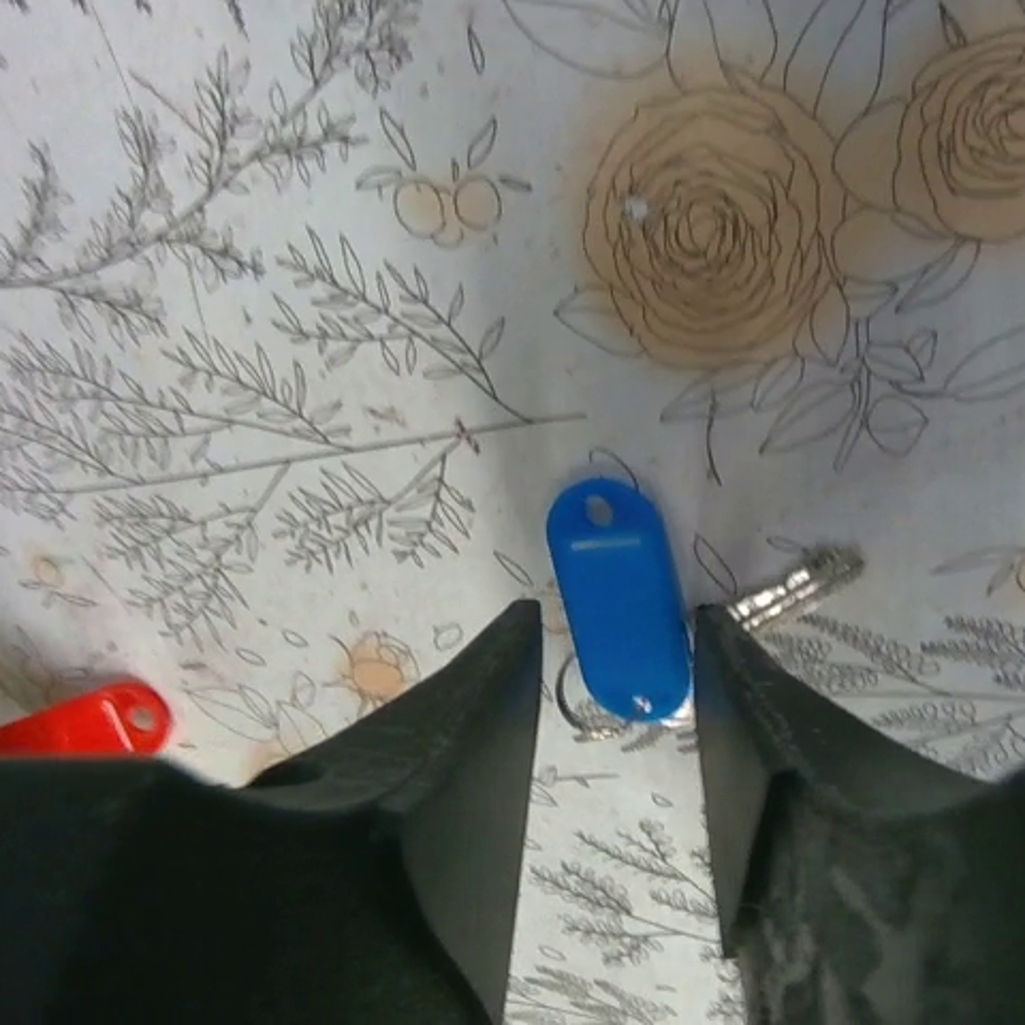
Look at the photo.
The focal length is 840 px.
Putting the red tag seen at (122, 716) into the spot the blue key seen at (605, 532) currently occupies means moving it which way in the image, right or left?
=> right
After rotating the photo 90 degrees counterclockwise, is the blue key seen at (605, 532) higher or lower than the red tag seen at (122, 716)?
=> higher
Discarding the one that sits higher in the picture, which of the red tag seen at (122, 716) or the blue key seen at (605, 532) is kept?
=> the red tag
